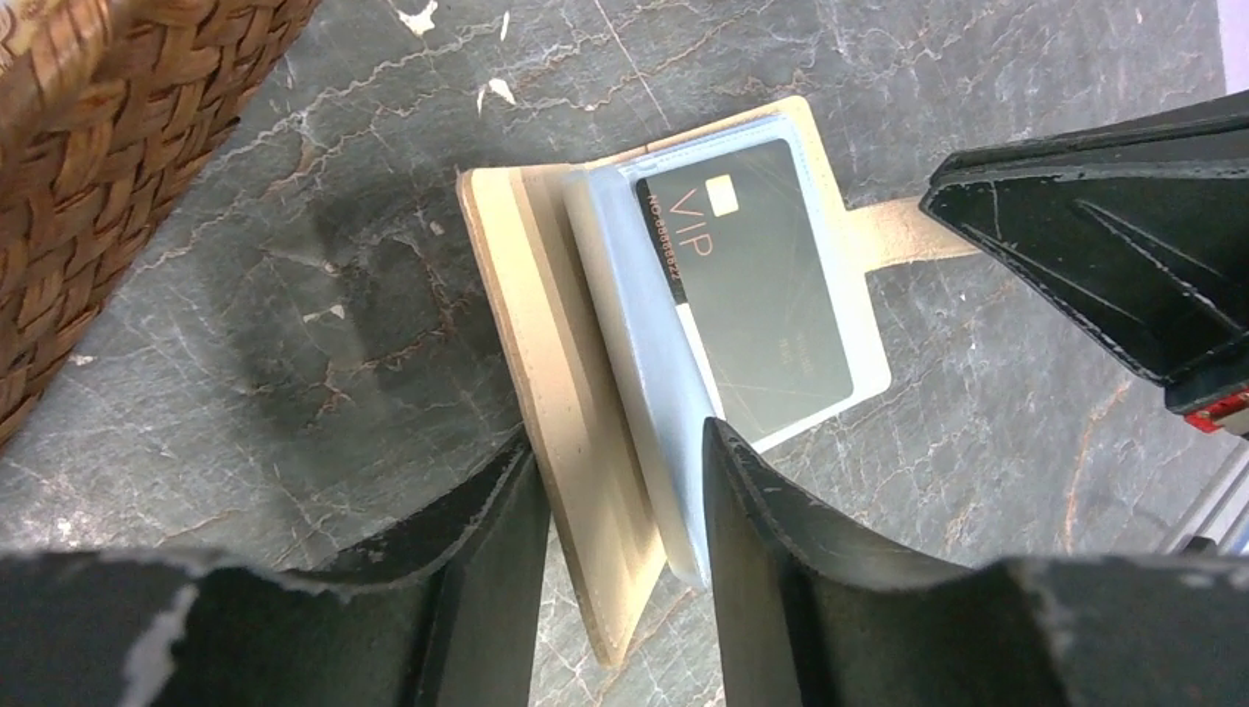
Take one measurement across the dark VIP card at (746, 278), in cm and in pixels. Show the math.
Real size ≈ 8.5 cm
Opposite edges: (710, 160), (791, 424)
Size in the image = sqrt((791 - 710)^2 + (424 - 160)^2) = 276 px
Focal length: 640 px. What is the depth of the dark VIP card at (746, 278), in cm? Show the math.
Depth = focal length * real size / size in the image = 640 * 8.5 / 276 = 19.7 cm
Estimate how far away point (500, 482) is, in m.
0.104
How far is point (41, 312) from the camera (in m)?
0.096
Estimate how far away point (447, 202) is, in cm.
16.1
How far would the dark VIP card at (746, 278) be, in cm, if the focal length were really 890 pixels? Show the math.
Depth = focal length * real size / size in the image = 890 * 8.5 / 276 = 27.4 cm
